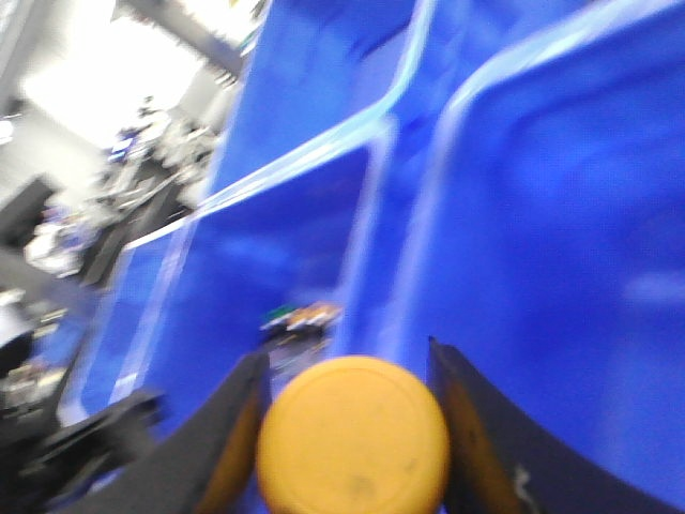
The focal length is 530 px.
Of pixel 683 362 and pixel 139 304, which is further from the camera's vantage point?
pixel 139 304

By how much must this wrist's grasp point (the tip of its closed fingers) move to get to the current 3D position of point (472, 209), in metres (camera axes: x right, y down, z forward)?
(0.062, -0.049, 0.140)

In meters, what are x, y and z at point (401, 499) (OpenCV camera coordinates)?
(0.010, 0.042, 0.087)

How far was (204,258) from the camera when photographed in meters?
0.67

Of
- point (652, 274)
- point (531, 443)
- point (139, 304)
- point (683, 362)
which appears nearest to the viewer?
point (531, 443)

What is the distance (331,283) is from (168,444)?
1.827ft

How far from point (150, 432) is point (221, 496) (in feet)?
0.80

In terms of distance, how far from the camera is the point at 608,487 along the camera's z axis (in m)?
0.07

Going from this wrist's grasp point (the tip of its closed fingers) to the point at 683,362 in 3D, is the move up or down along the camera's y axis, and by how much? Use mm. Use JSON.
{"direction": "down", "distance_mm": 31}

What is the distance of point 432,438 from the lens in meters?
0.09

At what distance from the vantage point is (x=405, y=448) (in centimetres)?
9.2

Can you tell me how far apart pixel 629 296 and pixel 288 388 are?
281 mm

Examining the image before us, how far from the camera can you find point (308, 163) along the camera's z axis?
401mm

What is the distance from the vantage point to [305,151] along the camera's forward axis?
0.42 m

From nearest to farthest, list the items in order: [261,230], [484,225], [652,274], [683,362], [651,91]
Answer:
[651,91]
[484,225]
[683,362]
[652,274]
[261,230]

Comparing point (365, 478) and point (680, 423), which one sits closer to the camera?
point (365, 478)

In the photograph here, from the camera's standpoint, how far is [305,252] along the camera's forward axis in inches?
26.21

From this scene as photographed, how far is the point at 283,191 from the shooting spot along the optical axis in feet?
1.52

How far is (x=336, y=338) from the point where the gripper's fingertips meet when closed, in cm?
16.5

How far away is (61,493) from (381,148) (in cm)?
25.6

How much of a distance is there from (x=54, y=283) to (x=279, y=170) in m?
0.83

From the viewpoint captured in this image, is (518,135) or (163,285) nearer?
(518,135)

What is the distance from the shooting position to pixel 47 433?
0.968 feet

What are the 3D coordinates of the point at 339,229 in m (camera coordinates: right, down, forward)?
(0.001, -0.015, 0.537)

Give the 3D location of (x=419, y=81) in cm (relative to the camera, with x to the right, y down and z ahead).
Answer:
(4.9, -10.0, 32.4)

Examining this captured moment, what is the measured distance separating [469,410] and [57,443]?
27.8cm

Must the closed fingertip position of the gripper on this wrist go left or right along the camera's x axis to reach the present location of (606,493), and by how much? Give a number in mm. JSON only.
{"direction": "right", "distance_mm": 29}
